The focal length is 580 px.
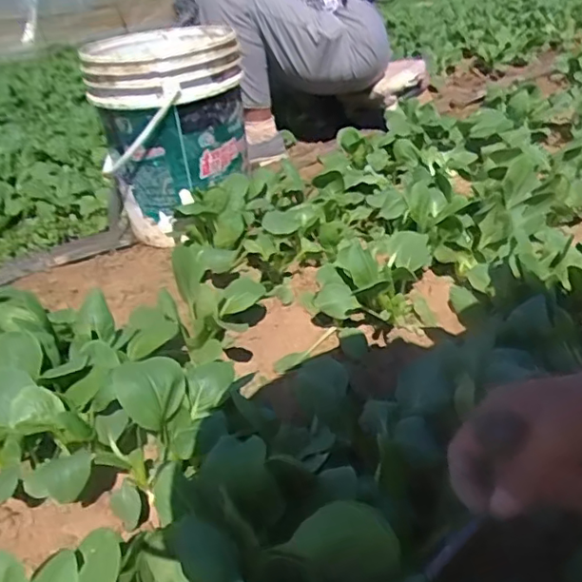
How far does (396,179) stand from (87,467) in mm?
1005

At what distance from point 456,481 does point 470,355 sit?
0.856 ft

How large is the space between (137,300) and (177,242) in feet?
0.656

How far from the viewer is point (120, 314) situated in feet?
3.061

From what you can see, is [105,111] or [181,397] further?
[105,111]

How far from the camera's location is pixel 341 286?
2.640ft

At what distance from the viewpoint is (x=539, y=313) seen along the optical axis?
24.85 inches

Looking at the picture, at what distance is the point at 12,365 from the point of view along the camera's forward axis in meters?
0.602

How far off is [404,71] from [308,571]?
5.595 ft

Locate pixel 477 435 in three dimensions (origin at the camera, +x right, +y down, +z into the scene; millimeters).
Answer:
(115, 88, 356)

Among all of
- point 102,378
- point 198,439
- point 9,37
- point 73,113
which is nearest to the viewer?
point 198,439

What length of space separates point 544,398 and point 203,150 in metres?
0.869

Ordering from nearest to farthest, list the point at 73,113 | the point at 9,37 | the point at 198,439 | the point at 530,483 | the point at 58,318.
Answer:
the point at 530,483
the point at 198,439
the point at 58,318
the point at 73,113
the point at 9,37

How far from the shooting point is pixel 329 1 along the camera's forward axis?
1.653 meters

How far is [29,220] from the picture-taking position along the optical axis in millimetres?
1209

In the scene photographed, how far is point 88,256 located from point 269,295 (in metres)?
0.445

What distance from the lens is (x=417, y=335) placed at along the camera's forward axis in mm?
817

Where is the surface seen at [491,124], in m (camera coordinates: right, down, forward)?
(0.475, -0.396, 1.378)

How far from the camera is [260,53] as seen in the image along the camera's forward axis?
1442 mm

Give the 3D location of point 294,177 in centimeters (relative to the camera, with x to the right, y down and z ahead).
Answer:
(0.7, -24.9, 127.4)

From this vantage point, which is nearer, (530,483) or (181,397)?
(530,483)

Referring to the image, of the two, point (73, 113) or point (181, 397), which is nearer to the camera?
point (181, 397)

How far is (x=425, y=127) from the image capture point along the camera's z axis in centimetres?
135.4
